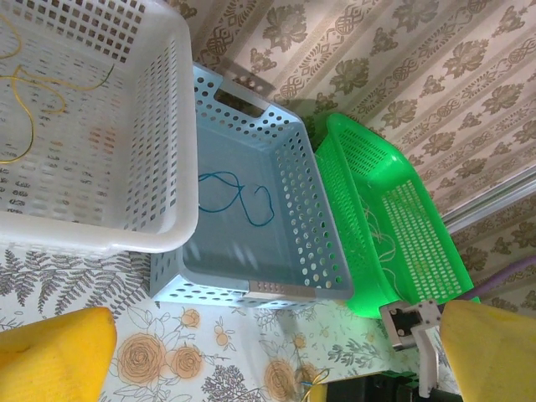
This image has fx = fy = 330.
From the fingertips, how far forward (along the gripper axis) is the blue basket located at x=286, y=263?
I'd say 28.5 cm.
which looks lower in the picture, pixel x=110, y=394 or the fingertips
Pixel x=110, y=394 is lower in the picture.
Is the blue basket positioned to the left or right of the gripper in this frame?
The answer is right.
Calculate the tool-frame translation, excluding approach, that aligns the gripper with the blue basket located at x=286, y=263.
Move 1.7 cm to the right and 19.1 cm down.
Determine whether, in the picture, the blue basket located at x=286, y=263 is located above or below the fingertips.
The blue basket located at x=286, y=263 appears above the fingertips in the picture.
